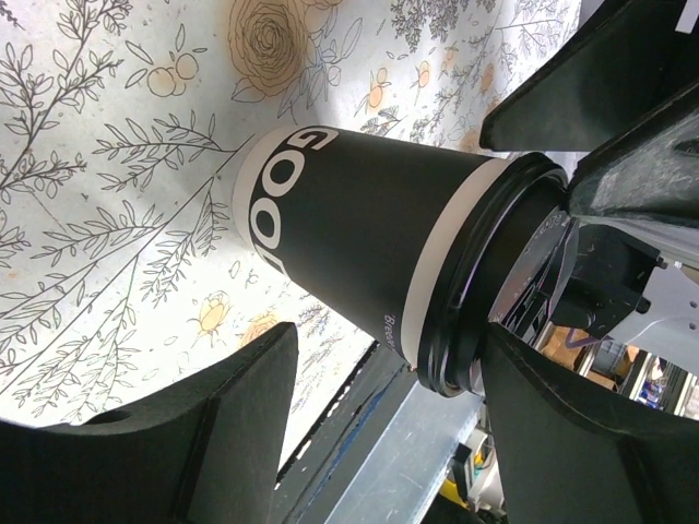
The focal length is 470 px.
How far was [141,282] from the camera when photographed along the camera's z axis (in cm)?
18.0

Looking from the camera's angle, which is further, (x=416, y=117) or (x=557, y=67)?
(x=416, y=117)

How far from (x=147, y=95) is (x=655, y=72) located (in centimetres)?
19.0

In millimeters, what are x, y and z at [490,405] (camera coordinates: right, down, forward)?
(39, 40, 127)

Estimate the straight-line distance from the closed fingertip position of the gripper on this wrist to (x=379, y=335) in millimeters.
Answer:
10

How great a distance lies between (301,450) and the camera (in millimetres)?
333

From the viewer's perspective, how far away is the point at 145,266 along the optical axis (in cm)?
17.9

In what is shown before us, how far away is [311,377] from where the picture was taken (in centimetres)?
30.5

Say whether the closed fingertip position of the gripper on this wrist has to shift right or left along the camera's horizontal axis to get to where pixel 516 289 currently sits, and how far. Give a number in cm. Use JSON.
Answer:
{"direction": "right", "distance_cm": 3.9}

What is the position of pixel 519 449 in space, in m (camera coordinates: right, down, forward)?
(0.037, 0.041, 0.099)

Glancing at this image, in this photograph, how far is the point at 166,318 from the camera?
196 millimetres

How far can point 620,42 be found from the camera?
16.7 centimetres

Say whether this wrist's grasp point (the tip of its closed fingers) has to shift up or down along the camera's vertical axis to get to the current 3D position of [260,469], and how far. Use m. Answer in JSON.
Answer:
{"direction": "down", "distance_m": 0.028}

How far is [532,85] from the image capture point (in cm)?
17.0

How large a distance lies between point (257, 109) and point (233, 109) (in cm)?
1.1

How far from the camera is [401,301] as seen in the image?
140 mm

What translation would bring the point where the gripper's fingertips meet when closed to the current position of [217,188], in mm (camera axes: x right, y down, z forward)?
(-64, -49, 42)

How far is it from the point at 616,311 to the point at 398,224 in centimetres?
29.2

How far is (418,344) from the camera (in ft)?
0.458

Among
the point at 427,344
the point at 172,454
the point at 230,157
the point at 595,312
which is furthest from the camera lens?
the point at 595,312

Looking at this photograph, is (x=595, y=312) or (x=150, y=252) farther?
(x=595, y=312)

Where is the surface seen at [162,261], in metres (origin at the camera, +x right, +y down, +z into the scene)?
(-0.070, 0.000, 0.183)

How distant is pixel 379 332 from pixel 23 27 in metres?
0.126

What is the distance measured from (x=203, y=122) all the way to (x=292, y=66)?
0.047m

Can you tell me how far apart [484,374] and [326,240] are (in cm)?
6.7

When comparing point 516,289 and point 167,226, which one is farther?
point 167,226

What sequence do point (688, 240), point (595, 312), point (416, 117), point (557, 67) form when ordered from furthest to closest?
point (688, 240), point (595, 312), point (416, 117), point (557, 67)
